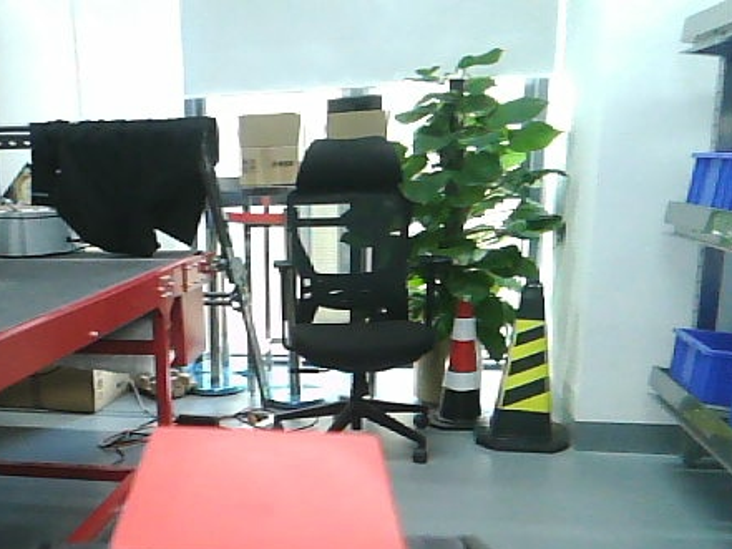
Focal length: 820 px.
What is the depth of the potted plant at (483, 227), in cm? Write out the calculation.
True size ~ 122.4 cm
Opposite edges: (475, 54), (489, 354)
Size in pixels = sqrt((489 - 475)**2 + (354 - 54)**2) = 300 px
Distance from the camera = focal length * true size / size in pixels = 820 * 122.4 / 300 = 334.6 cm
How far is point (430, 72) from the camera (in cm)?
343.1
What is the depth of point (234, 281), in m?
3.144
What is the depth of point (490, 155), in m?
3.227
